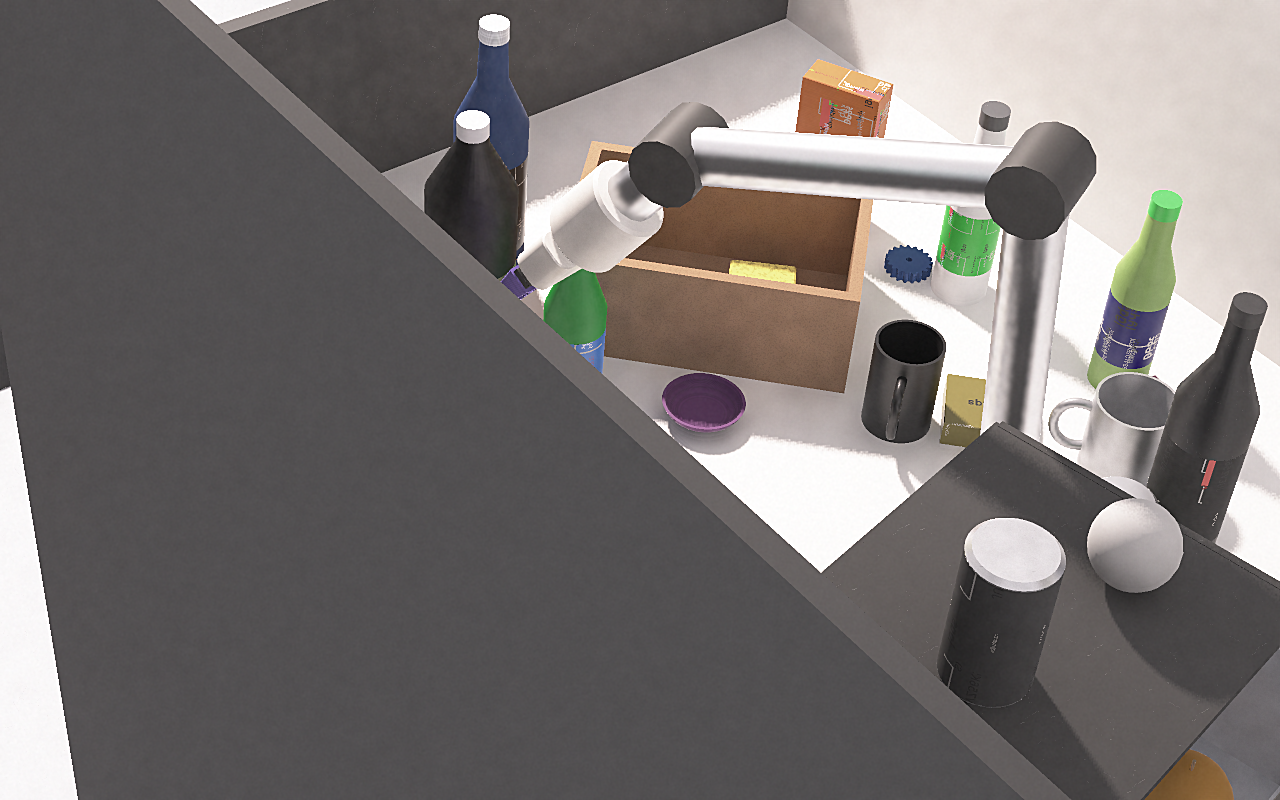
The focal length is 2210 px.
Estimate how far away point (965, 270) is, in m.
2.319
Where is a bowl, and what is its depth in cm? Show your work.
Location: (703, 402)
Edges: (662, 403), (745, 403)
Span in pixels = 745 − 662 = 83 px
Actual span ≈ 8.2 cm
Distance = focal length × actual span / span in pixels = 2210 × 8.2 / 83 = 218.3 cm
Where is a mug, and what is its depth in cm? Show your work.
Location: (903, 381)
Edges: (868, 374), (937, 388)
Span in pixels = √((937 − 868)² + (388 − 374)²) = 70 px
Actual span ≈ 6.7 cm
Distance = focal length × actual span / span in pixels = 2210 × 6.7 / 70 = 211.5 cm
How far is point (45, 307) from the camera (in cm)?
211.8
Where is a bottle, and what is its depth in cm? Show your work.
Location: (1211, 426)
Edges: (1174, 397), (1255, 425)
Span in pixels = √((1255 − 1174)² + (425 − 397)²) = 86 px
Actual span ≈ 7.4 cm
Distance = focal length × actual span / span in pixels = 2210 × 7.4 / 86 = 190.2 cm
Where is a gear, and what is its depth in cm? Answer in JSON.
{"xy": [908, 264], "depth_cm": 237.7}
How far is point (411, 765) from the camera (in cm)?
180.2
